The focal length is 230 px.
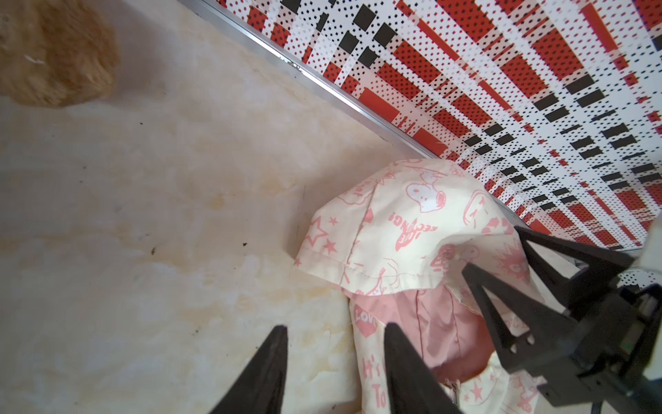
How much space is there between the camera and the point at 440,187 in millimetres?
207

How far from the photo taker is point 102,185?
0.16 m

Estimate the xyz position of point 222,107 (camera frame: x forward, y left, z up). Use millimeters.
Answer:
(218, 105, 86)

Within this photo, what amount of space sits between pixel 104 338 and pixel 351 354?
6.92 inches

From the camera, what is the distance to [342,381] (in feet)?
0.65

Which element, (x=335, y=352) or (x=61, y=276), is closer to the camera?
(x=61, y=276)

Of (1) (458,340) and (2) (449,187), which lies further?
(1) (458,340)

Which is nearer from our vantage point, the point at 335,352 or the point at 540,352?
the point at 540,352

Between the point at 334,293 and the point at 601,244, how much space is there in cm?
69.9

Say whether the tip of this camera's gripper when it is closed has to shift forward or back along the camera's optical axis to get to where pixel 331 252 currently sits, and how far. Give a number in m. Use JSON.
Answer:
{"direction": "forward", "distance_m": 0.095}

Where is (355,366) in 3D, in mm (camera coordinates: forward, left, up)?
(209, -19, -136)

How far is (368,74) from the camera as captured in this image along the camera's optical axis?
33.4 centimetres

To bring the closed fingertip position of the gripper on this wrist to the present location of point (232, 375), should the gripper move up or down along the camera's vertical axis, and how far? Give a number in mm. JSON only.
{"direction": "down", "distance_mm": 60}

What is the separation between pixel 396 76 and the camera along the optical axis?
32.9cm

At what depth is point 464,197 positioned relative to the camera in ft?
0.69

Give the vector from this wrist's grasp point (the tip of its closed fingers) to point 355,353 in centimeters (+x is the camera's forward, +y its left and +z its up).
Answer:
(11.7, -1.9, -7.6)

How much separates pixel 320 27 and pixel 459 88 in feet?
0.66

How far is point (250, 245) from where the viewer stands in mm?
193

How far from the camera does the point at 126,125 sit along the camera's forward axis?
0.17 metres

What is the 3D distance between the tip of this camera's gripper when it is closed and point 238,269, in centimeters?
11.6

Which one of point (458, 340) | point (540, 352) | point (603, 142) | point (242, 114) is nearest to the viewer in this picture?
point (540, 352)

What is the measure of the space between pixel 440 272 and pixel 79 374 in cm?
29.1

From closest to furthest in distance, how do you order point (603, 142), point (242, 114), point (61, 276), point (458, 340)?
1. point (61, 276)
2. point (242, 114)
3. point (458, 340)
4. point (603, 142)

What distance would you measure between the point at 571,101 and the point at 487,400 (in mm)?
361

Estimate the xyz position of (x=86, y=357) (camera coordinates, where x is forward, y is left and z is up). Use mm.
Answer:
(130, 140, -80)

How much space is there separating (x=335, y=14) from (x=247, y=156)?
7.81 inches

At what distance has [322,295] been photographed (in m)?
0.21
